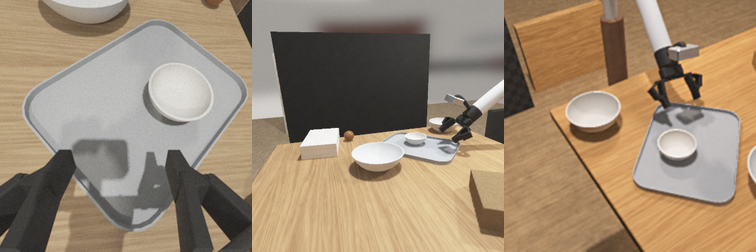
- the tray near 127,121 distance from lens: 17.4 cm
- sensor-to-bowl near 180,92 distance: 19.1 cm
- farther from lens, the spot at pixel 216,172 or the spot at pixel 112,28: the spot at pixel 112,28
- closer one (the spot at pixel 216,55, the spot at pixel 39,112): the spot at pixel 39,112
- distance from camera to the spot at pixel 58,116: 16.9 cm
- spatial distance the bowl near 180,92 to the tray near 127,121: 9.1 cm
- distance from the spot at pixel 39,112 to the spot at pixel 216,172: 23.5 cm
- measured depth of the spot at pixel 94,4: 24.3 cm
